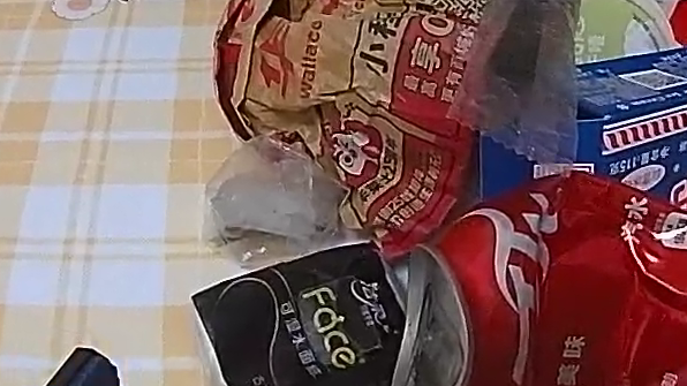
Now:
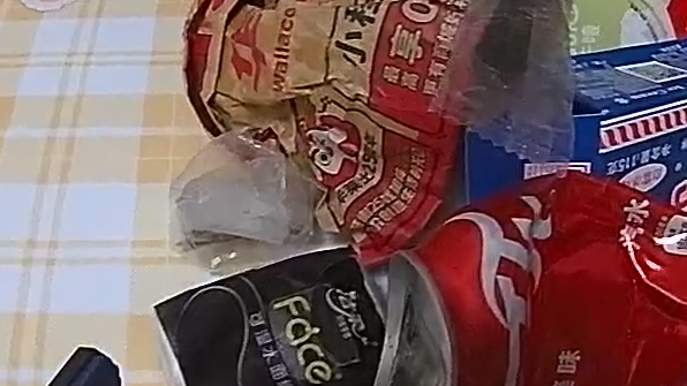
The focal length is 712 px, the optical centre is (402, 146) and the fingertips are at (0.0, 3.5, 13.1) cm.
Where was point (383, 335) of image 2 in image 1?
[403, 323]
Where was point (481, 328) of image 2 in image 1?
[494, 314]
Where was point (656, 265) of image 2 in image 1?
[655, 258]
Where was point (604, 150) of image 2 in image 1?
[606, 152]
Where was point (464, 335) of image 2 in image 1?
[479, 320]
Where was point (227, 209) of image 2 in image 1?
[257, 207]
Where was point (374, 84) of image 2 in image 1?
[395, 92]
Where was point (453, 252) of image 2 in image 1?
[468, 245]
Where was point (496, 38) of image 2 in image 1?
[507, 50]
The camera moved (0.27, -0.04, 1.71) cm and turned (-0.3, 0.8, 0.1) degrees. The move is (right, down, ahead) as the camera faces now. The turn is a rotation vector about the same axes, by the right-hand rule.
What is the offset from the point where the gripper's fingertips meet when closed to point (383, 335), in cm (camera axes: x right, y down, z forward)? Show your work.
Match in image 1: (403, 323)
Lens distortion: too large to triangulate
Depth by eye: about 19.8 cm
Right of the camera: about -0.6 cm
Down from the camera: about 5.4 cm
From the fingertips = (right, down, depth) - fingertips = (-0.6, 5.4, 19.8) - (0.0, 3.5, 13.1) = (-0.6, 1.9, 6.7) cm
If I closed now, would that point be between the fingertips? no
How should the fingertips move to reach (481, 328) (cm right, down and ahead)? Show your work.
Match in image 1: (494, 314)
Lens distortion: too large to triangulate
Depth by eye: about 14.6 cm
Right of the camera = (x - centre x) * depth / focal length = (481 - 402) * 14.6 / 712 = 1.6 cm
Down from the camera = (y - centre y) * depth / focal length = (328 - 146) * 14.6 / 712 = 3.7 cm
From the fingertips = (right, down, depth) - fingertips = (1.6, 3.7, 14.6) - (0.0, 3.5, 13.1) = (1.6, 0.2, 1.5) cm
If I closed now, would that point be between the fingertips? maybe
